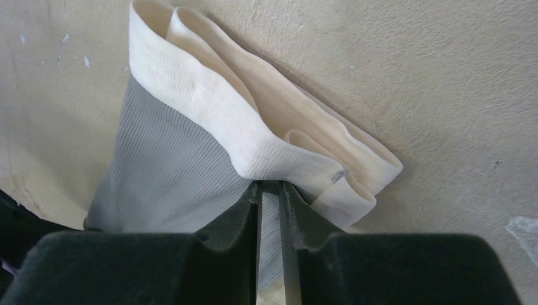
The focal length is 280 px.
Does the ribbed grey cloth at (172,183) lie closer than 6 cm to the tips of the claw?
nope
